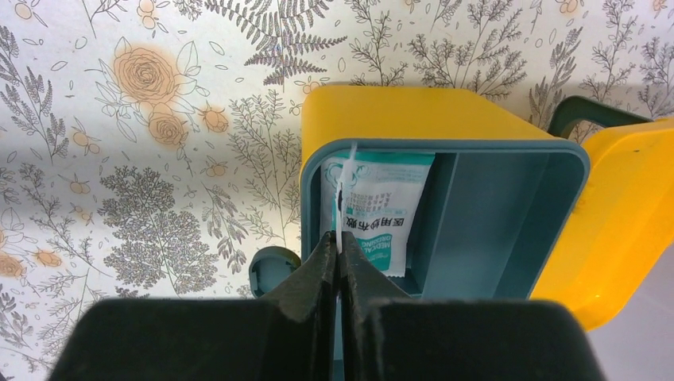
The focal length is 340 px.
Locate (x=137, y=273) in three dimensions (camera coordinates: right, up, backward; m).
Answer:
(-0.206, -0.080, -0.347)

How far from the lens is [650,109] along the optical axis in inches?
12.50

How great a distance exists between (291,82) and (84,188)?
20.1 cm

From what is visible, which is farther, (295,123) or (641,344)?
(641,344)

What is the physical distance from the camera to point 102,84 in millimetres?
251

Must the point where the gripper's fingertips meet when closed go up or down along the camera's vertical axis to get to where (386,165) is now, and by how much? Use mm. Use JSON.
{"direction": "up", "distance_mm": 33}

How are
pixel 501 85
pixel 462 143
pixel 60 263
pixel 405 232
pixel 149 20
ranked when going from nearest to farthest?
pixel 462 143 < pixel 405 232 < pixel 149 20 < pixel 501 85 < pixel 60 263

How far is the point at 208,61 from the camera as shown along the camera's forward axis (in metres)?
0.251

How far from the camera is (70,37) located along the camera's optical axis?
0.233 metres

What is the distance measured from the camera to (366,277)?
91 mm

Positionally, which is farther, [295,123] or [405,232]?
[295,123]

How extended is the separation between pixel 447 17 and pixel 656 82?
211 millimetres

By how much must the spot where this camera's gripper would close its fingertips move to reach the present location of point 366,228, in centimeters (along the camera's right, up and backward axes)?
(1.6, -0.2, -5.3)

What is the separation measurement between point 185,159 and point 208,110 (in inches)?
1.93

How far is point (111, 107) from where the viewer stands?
10.24 inches

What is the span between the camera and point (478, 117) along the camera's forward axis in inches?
8.18

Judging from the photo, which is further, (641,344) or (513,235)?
(641,344)

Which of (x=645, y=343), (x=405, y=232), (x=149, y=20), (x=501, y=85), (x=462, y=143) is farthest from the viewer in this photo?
(x=645, y=343)

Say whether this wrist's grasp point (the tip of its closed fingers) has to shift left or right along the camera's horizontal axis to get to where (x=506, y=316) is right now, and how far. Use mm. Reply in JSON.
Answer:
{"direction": "right", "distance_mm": 17}

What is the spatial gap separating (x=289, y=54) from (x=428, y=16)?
0.106 m

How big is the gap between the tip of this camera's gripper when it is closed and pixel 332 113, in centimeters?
8.7

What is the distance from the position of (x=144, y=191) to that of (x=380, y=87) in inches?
8.70

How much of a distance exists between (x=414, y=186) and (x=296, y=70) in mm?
138

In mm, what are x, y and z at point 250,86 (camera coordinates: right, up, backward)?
(-69, 84, -264)

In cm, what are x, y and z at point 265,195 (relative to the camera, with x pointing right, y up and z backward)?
(-6.9, -0.1, -31.7)

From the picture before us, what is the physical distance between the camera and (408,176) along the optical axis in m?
0.185

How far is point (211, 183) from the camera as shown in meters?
0.304
